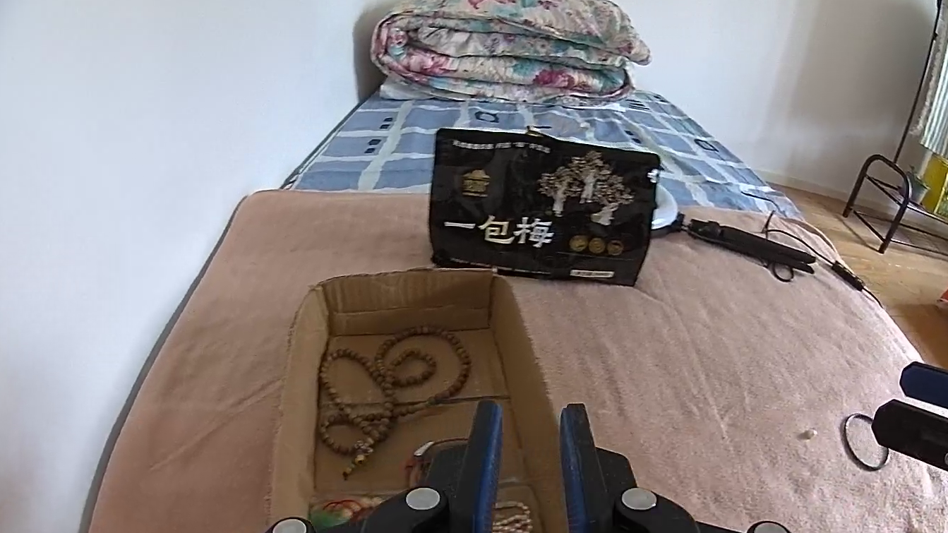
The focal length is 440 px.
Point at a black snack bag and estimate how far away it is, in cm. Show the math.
Position in the image: (536, 205)
Edge pixels: (430, 194), (651, 217)
Apparent size = √((651 − 430)² + (217 − 194)²) = 222 px
Actual size ≈ 23.1 cm
Depth = focal length × actual size ÷ apparent size = 440 × 23.1 ÷ 222 = 45.8 cm
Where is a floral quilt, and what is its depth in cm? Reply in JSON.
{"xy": [493, 42], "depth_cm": 98.4}
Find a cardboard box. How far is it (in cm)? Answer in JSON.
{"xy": [359, 310], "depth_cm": 36.2}
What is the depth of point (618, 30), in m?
0.95
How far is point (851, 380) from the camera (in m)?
0.40
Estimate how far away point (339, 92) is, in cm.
86.6
